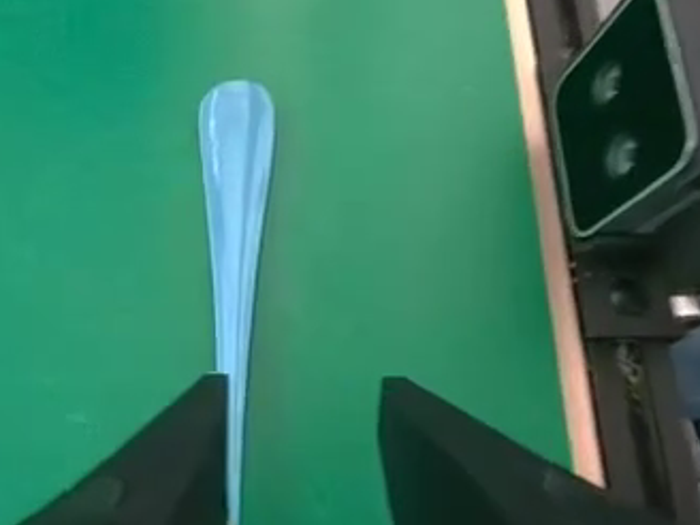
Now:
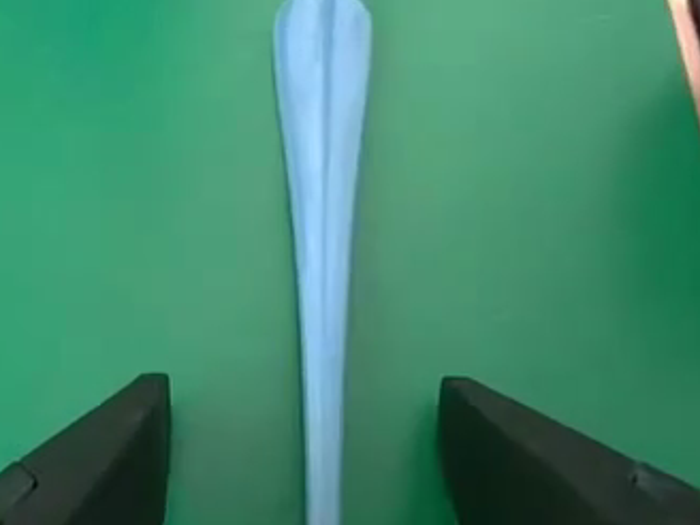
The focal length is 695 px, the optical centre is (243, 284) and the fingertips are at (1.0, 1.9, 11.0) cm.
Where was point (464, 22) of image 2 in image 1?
[359, 90]
